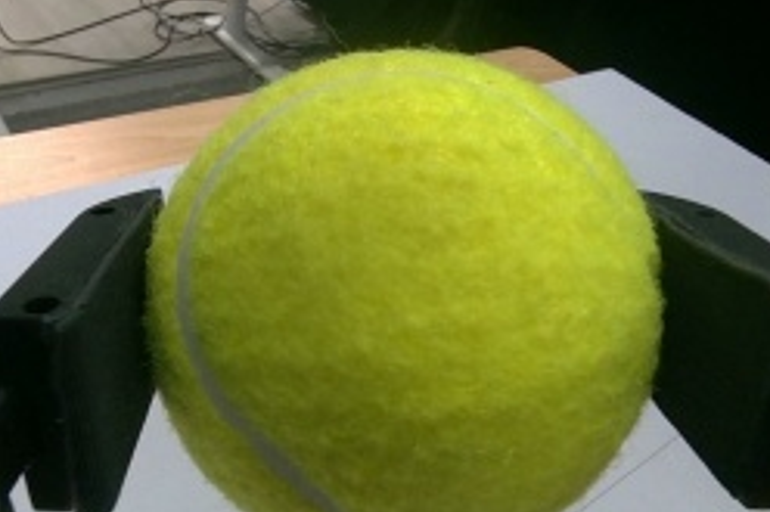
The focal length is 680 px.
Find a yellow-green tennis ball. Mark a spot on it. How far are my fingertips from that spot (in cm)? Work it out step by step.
Where the fingertips would meet: pixel (380, 265), depth: about 10.8 cm
Yellow-green tennis ball: pixel (408, 299), depth: about 7.6 cm
Forward = object depth - fingertip depth = 7.6 - 10.8 = -3.2 cm
Right of the fingertips: about 0.2 cm
Down from the fingertips: about 0.5 cm
Straight-line distance = sqrt(forward^2 + right^2 + down^2) = sqrt((-3.2)^2 + 0.2^2 + 0.5^2) = 3.2 cm
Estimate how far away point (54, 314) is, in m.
0.07
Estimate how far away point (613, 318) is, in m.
0.08
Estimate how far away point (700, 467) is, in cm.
32.2
